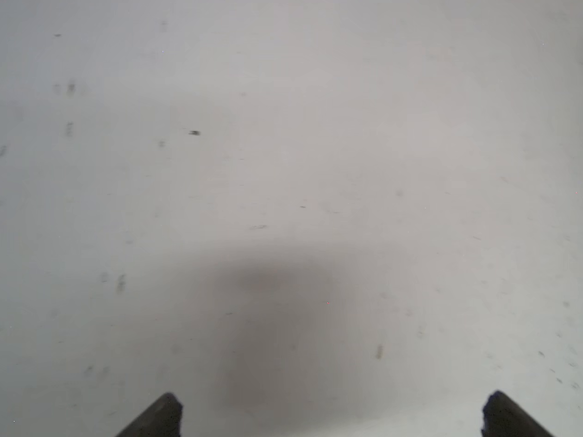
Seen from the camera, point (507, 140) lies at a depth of 24.6cm.
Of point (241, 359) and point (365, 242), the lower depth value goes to point (241, 359).
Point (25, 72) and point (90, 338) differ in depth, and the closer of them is point (90, 338).
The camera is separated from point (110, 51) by 27.8cm.
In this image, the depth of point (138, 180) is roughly 22.8cm.
